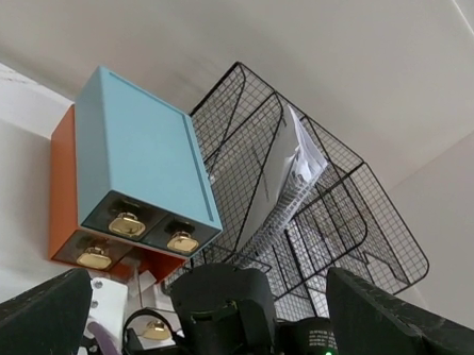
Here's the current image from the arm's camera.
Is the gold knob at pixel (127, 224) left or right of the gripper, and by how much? left by 9.7 cm
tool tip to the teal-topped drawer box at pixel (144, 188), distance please 33.4 cm
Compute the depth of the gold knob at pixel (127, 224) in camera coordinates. 45.9 cm
